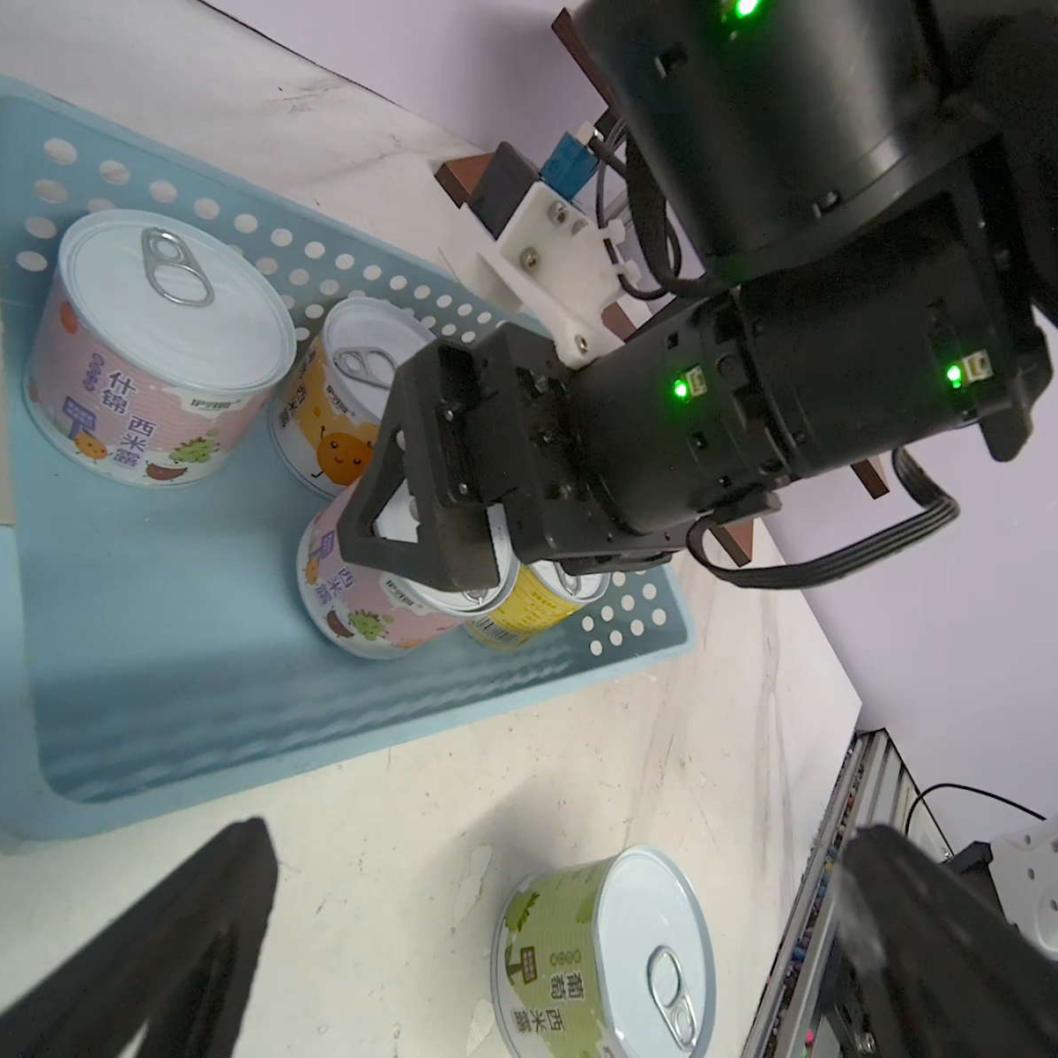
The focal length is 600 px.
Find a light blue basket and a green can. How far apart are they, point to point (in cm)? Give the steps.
Light blue basket: at (177, 696), depth: about 21.2 cm
Green can: at (607, 957), depth: about 22.3 cm
Difference in the image plane: about 18.1 cm
Depth difference = 22.3 - 21.2 = 1.1 cm
Straight-line distance = sqrt(difference in the image plane^2 + depth difference^2) = sqrt(18.1^2 + 1.1^2) = 18.1 cm
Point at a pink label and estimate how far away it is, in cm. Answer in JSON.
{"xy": [153, 431], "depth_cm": 21.1}
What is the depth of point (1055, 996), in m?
0.065
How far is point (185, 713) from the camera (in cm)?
21.2
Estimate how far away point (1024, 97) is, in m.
0.106
